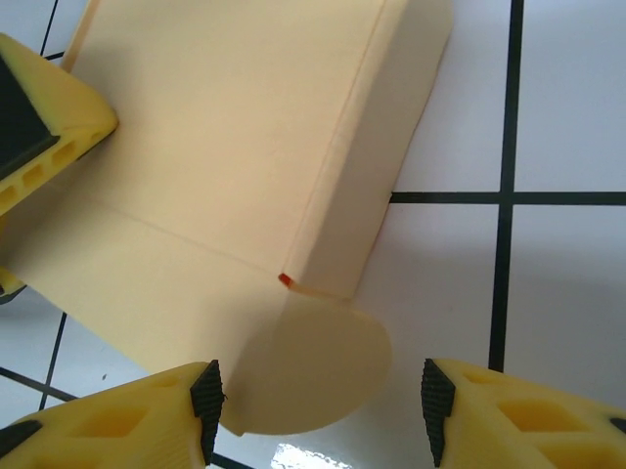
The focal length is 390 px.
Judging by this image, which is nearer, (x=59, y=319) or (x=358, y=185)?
(x=358, y=185)

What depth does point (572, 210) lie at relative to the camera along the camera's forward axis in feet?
0.351

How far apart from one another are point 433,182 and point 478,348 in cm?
5.3

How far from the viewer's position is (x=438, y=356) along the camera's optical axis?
114mm

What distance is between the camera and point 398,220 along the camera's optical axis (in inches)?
5.09

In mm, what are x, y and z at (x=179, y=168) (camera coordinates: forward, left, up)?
(121, 42, 22)

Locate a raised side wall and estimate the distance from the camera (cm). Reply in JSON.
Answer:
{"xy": [386, 166], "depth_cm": 12.2}

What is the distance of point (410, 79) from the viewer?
0.118 meters

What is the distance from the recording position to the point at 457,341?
0.370ft

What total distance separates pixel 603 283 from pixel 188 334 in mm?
110

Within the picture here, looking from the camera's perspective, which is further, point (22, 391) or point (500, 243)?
point (22, 391)

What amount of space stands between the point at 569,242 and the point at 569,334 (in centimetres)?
2.5

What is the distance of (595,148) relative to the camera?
108 millimetres

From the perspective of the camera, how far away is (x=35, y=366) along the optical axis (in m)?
0.198

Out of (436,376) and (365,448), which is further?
(365,448)

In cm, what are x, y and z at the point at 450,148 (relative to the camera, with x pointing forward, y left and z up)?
(12.6, -4.5, 3.0)

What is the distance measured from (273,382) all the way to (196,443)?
0.024m

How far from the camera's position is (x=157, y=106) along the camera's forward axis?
0.134 meters
